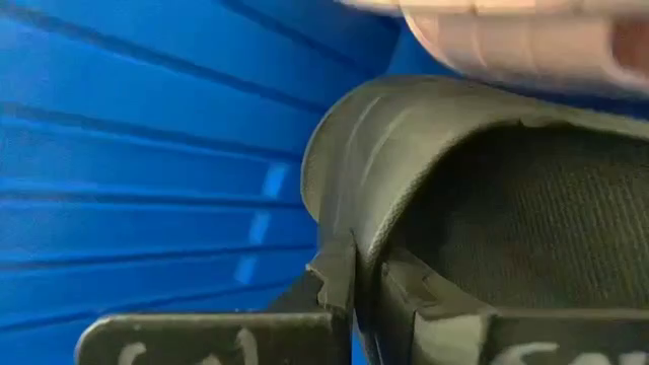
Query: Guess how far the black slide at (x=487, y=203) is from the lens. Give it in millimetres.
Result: 148 millimetres.
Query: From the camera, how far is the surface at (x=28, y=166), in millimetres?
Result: 119 millimetres.
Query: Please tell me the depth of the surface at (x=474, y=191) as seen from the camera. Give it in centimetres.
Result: 15.1 centimetres.
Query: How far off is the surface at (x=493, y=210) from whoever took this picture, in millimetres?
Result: 147 millimetres.
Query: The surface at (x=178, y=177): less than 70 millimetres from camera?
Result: No.
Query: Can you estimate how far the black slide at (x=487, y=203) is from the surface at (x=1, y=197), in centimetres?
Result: 19.3 centimetres.
